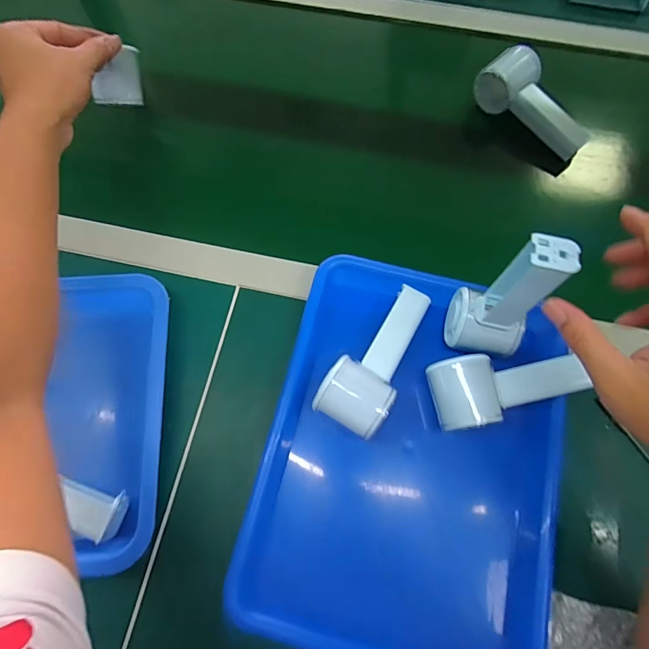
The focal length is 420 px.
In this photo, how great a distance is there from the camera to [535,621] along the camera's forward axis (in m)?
0.327

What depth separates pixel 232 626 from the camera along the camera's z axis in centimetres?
32.6

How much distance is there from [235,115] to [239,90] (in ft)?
0.154

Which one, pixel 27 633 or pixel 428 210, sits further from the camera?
pixel 428 210

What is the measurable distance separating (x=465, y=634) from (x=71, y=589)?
0.304m

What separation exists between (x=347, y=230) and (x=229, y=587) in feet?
2.310

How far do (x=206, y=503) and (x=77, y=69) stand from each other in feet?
1.312

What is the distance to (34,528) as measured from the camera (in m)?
0.224

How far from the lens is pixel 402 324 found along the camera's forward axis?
396 millimetres

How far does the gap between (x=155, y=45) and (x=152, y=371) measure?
0.659 m

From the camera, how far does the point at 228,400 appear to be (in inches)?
16.24

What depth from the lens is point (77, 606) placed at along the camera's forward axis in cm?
20.9

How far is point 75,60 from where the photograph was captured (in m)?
0.359

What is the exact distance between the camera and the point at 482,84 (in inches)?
20.68

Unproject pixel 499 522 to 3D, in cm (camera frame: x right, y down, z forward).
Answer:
(15.3, 17.4, 36.8)

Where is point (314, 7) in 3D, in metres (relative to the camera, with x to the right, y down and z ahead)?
(-0.016, -0.513, 0.669)

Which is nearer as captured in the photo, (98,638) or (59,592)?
(59,592)

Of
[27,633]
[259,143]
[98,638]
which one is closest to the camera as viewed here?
[27,633]

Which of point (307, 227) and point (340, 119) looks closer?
point (340, 119)

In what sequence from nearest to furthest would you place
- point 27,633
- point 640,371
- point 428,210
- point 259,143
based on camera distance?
1. point 27,633
2. point 640,371
3. point 428,210
4. point 259,143

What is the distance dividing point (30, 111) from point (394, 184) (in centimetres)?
63.1

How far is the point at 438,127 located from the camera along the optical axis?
2.458ft

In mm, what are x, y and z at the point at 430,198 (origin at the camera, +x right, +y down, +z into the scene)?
(199, -237, 781)
